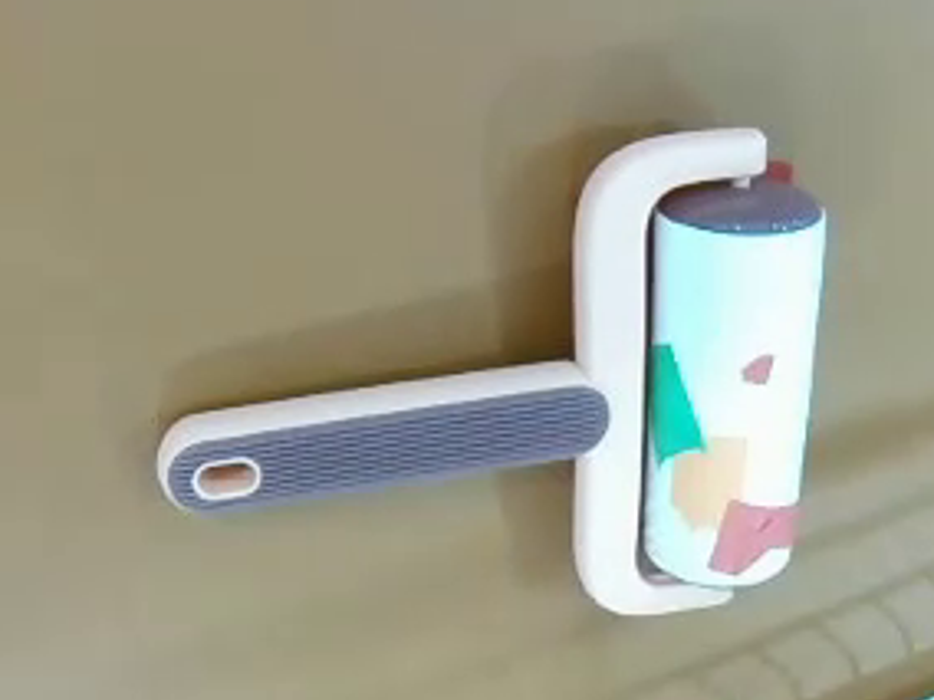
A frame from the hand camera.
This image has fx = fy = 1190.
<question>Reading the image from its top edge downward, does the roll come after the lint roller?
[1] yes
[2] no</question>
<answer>[2] no</answer>
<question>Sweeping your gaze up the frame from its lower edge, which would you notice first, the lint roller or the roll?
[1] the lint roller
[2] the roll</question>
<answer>[1] the lint roller</answer>
